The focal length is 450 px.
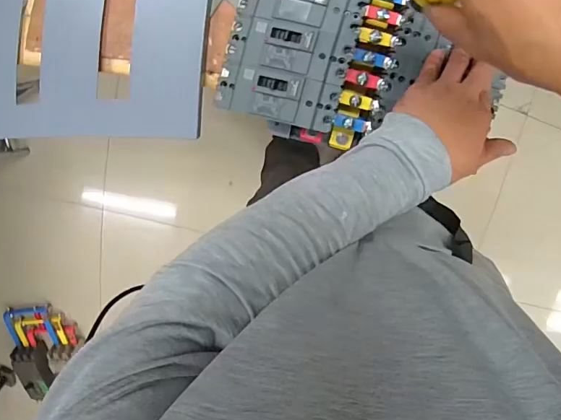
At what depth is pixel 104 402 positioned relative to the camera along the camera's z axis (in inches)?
7.93

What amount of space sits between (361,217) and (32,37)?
0.56 metres

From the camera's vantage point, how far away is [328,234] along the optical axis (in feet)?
1.07

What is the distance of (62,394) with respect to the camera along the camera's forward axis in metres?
0.21

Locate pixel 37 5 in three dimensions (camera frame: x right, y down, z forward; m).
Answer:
(-0.374, -0.307, 0.541)

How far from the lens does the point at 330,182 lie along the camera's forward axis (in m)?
0.34

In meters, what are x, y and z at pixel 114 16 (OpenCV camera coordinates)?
(-0.238, -0.266, 0.545)

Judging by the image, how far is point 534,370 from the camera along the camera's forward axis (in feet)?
0.67

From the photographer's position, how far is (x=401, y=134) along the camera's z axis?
0.35m

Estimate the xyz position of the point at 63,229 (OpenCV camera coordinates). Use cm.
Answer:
(-74.6, 4.4, 139.5)

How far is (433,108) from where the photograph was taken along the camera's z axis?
0.36m

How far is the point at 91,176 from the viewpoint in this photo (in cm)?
132.2

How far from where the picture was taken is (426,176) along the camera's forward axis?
34.6 cm
